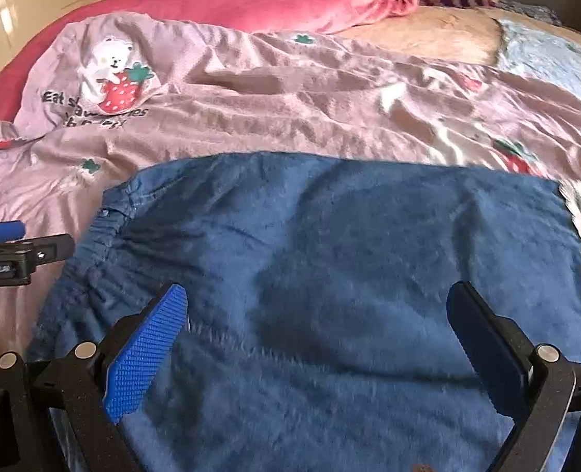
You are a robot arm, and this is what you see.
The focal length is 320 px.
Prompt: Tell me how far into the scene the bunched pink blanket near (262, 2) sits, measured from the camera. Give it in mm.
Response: 558 millimeters

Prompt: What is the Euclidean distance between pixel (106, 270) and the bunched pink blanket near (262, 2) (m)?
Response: 0.636 meters

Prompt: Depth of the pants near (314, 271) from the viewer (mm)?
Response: 222 millimeters

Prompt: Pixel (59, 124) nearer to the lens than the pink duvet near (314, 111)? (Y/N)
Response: N

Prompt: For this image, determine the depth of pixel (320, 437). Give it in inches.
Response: 5.7 inches

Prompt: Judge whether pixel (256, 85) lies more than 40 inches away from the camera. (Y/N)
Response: N

